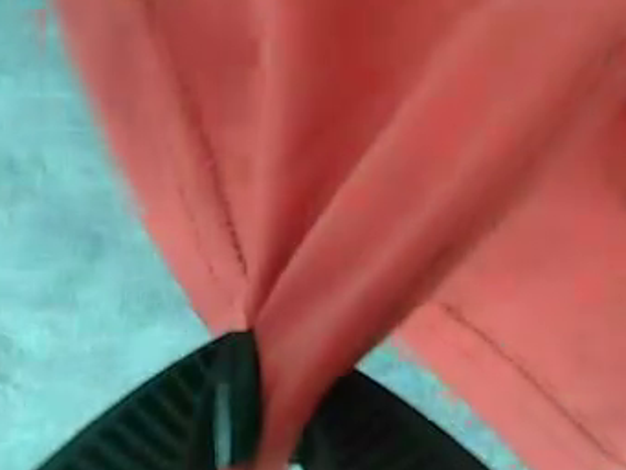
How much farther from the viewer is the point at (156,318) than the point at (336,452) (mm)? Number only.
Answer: 91
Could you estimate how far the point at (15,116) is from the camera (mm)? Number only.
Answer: 187
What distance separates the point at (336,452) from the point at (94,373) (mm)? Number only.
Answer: 115
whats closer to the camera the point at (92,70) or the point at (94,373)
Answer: point at (92,70)
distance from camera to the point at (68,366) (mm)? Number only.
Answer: 208
